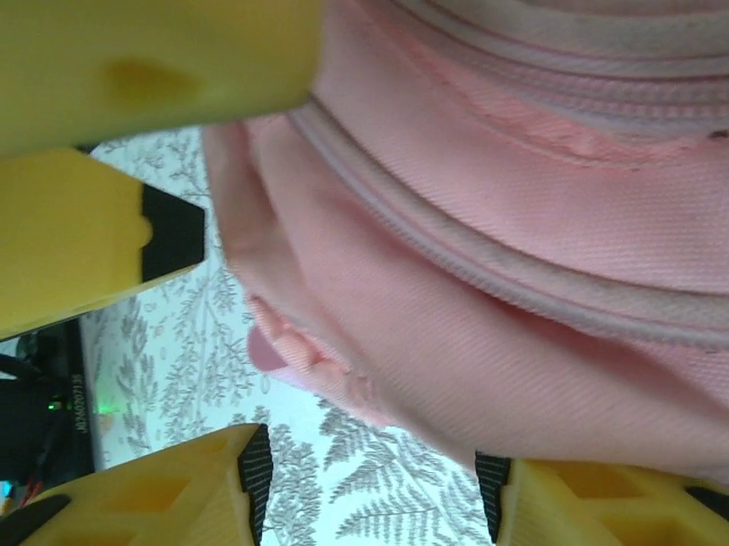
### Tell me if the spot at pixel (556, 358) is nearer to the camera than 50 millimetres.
No

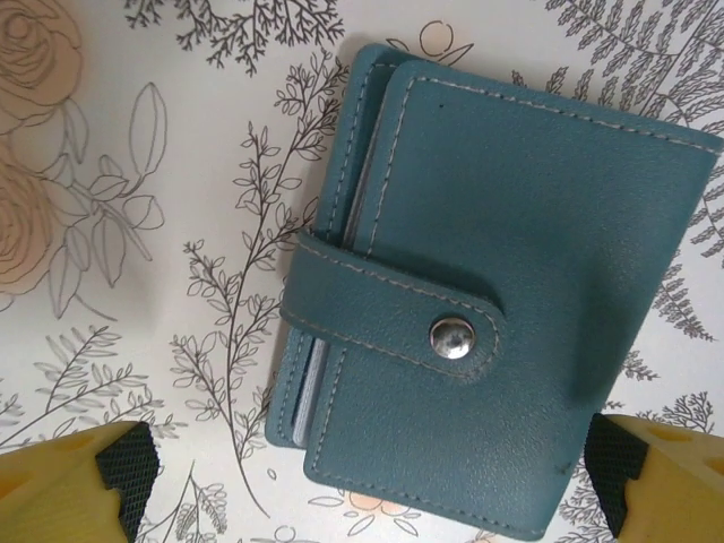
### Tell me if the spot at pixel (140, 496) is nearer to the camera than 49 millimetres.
No

